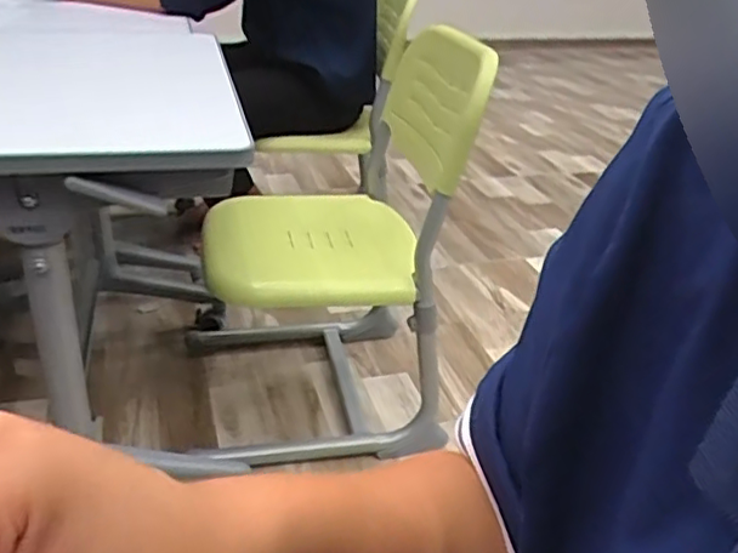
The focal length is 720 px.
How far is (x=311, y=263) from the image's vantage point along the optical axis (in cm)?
114.6

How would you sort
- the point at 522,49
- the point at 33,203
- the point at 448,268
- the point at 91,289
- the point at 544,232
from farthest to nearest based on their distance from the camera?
the point at 522,49, the point at 544,232, the point at 448,268, the point at 91,289, the point at 33,203

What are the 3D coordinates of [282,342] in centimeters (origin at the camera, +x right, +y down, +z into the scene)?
(-17.9, 13.7, 148.3)

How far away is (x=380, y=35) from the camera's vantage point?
1.344 m

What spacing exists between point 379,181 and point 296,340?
1.212 feet

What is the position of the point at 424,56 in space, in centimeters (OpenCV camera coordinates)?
(8.2, -32.6, 106.1)

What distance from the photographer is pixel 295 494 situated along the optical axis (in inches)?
8.58

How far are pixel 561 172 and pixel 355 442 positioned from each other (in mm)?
1256

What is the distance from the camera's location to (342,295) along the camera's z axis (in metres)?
1.145

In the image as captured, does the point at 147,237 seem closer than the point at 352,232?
No

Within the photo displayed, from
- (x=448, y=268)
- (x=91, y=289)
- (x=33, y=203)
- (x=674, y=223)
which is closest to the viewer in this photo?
(x=674, y=223)

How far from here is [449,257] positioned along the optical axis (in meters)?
1.722

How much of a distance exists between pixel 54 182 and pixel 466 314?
102.7 centimetres

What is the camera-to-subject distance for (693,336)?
21.6cm

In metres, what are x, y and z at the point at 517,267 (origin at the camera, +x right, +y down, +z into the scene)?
(0.366, -0.022, 1.766)

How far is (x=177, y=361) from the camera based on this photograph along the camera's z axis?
4.659ft

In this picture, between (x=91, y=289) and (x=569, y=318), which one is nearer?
(x=569, y=318)

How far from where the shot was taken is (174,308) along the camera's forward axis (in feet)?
5.143

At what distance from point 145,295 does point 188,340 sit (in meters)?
0.182

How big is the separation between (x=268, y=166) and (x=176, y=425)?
31.33 inches

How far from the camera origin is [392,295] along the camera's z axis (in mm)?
1115

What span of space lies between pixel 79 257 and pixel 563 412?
3.953 feet

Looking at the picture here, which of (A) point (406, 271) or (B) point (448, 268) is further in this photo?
(B) point (448, 268)
